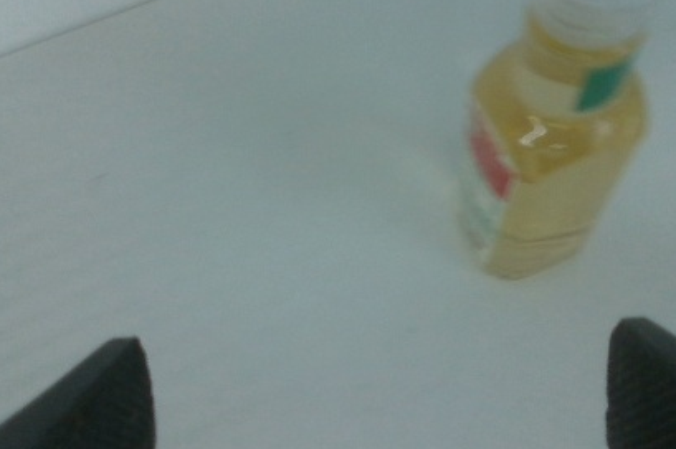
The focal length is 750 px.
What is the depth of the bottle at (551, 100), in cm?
28.2
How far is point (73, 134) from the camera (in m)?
0.453
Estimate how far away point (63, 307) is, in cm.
39.7
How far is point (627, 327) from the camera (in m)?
0.113
